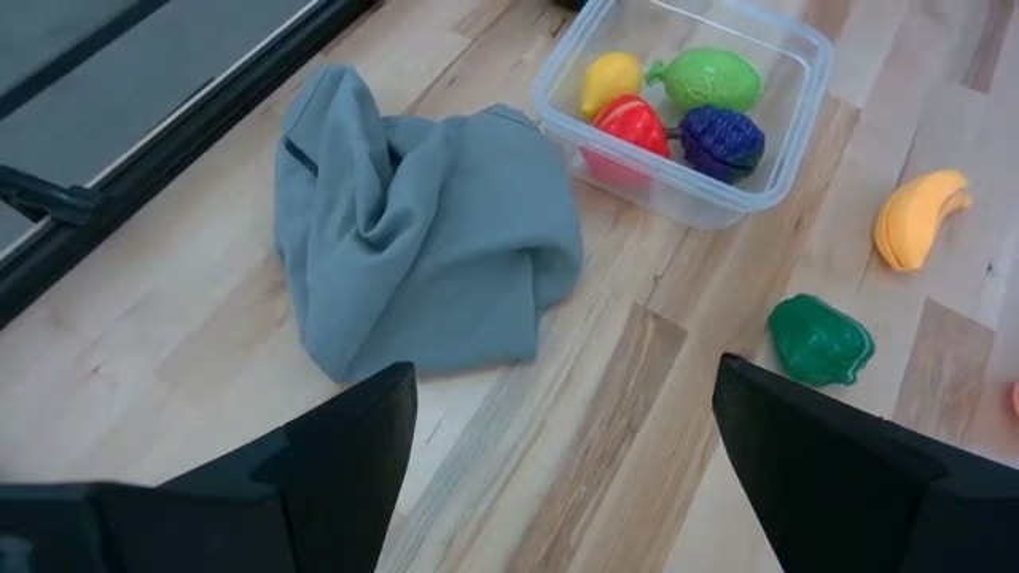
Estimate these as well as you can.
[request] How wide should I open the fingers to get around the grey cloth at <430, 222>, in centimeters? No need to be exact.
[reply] About 19 cm, judging by the image.
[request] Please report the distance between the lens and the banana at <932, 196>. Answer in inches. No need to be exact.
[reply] Looks like 14 in.
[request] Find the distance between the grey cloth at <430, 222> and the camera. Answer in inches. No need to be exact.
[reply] Somewhere near 11 in.
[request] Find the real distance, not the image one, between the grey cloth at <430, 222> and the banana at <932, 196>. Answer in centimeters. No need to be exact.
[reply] Just about 34 cm.
